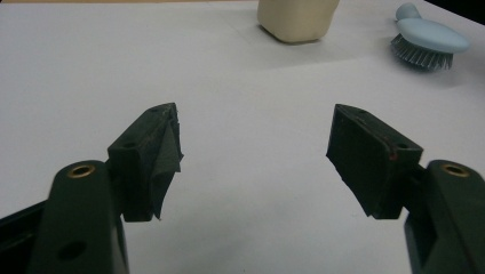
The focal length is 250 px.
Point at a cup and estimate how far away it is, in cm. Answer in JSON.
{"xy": [297, 17], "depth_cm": 29.2}
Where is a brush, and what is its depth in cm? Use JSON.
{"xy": [430, 34], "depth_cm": 29.0}
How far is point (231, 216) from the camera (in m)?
0.144
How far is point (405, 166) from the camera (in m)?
0.074
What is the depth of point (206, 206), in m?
0.147
